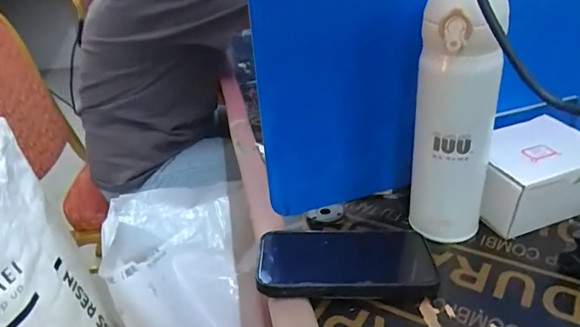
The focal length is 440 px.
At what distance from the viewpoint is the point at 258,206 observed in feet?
2.28

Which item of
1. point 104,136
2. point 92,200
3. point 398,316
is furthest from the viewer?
point 92,200

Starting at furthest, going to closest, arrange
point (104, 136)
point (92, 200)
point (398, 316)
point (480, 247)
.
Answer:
point (92, 200) > point (104, 136) > point (480, 247) > point (398, 316)

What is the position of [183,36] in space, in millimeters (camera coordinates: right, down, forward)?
(-188, -223, 781)

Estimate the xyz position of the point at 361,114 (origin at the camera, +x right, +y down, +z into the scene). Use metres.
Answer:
(0.072, -0.049, 0.442)

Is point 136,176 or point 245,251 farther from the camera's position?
point 136,176

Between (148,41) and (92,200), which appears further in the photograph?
(92,200)

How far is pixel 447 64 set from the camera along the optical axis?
0.35m

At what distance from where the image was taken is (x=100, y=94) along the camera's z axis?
883mm

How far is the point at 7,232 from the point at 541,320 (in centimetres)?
74.7

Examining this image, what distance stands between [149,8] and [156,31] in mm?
42

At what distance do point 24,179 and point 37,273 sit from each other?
17.2 cm

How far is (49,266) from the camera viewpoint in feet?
2.61

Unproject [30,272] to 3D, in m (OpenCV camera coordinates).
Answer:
(-0.444, 0.186, 0.758)

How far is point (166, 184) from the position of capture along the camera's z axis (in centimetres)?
93.3

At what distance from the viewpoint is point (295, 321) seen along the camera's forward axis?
1.099ft

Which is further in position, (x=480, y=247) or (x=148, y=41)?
(x=148, y=41)

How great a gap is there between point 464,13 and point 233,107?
0.53 metres

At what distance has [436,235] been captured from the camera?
41.2 centimetres

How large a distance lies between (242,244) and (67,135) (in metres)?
0.67

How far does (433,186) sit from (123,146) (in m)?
0.68

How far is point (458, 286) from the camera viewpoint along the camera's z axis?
36.8 cm

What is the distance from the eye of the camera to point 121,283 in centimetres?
62.3
